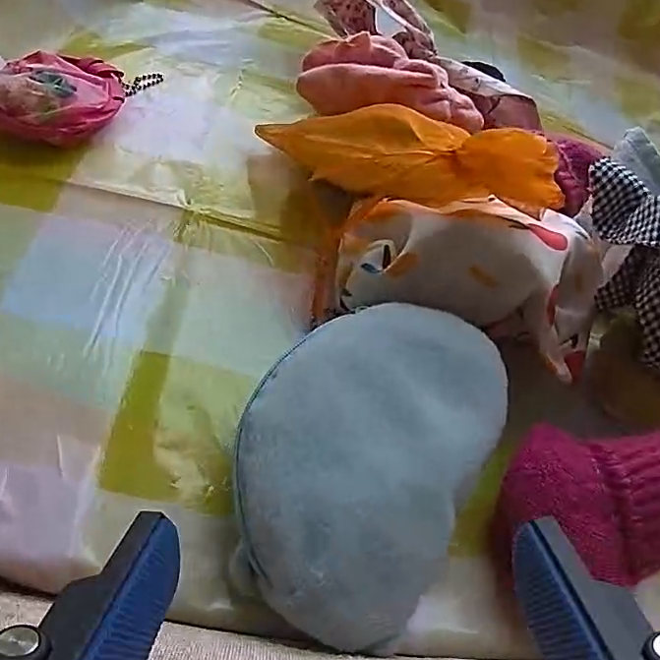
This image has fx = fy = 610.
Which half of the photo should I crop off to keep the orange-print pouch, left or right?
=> left
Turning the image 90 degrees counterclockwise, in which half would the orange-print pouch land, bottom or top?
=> top
